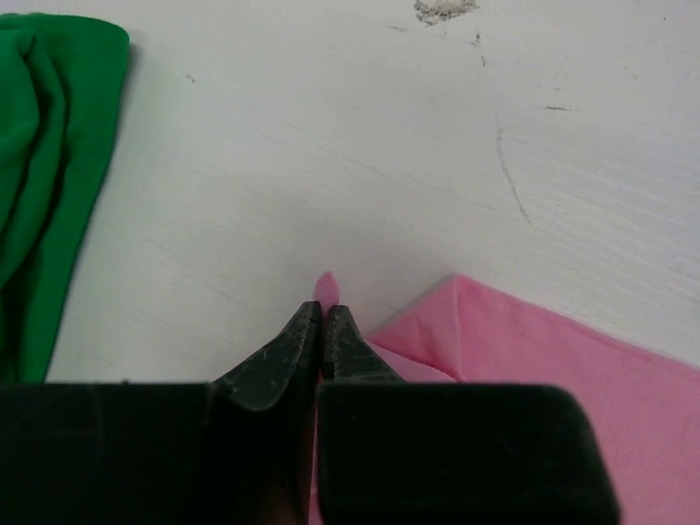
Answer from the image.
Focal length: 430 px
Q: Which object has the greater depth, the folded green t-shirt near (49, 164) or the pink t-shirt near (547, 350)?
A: The folded green t-shirt
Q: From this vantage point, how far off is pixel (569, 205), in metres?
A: ~0.164m
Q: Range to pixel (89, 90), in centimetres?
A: ~19.0cm
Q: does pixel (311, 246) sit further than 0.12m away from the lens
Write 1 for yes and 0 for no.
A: 1
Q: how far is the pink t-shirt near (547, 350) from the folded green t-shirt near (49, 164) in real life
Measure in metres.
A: ~0.216m
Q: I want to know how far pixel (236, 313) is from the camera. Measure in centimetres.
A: ~18.3cm
